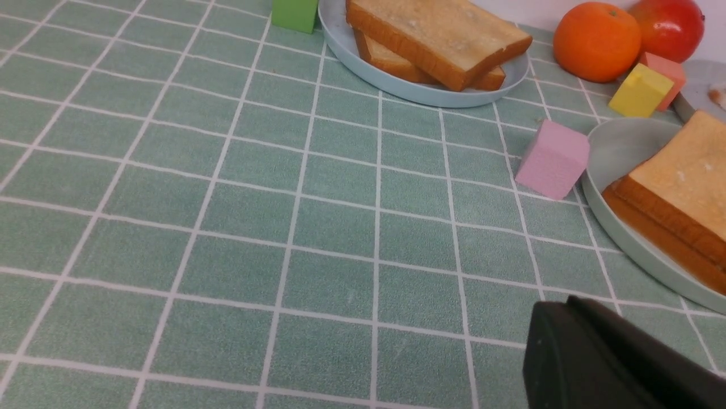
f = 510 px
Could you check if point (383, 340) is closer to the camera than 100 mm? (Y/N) N.
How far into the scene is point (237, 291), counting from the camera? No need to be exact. That's 244 mm.
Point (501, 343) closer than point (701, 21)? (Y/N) Y.
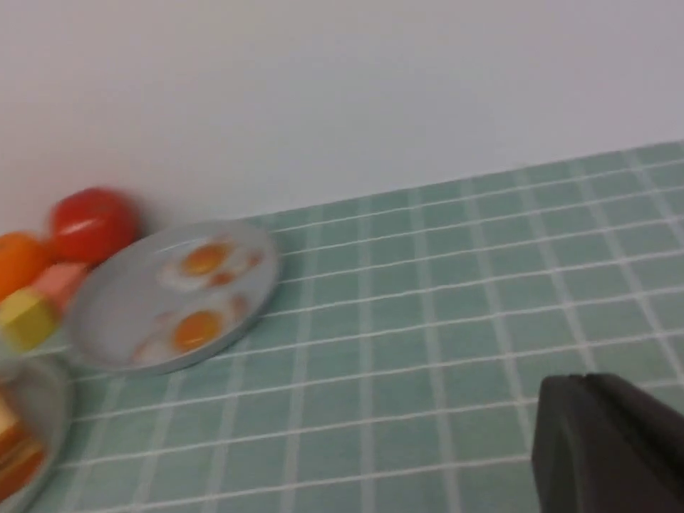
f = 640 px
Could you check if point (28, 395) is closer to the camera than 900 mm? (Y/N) Y.
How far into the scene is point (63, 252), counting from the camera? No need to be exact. That's 584 mm.
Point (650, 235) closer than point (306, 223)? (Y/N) Y.
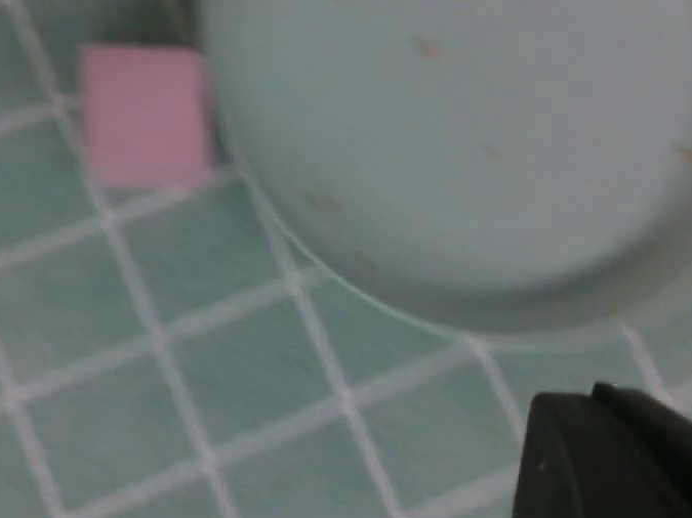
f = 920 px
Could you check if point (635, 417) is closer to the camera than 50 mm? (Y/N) N.
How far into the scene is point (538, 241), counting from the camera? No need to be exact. That's 316 mm.
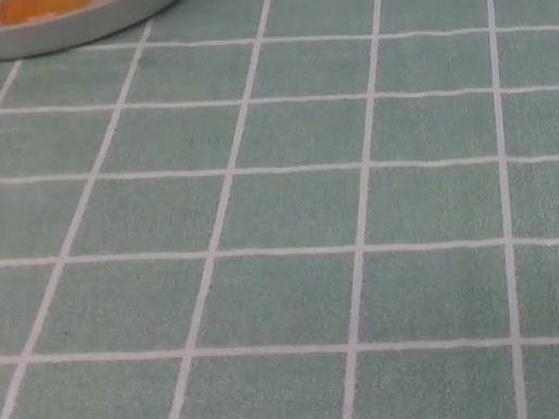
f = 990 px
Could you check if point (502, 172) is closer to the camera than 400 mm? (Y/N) Y.
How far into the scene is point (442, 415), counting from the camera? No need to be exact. That's 269 mm.
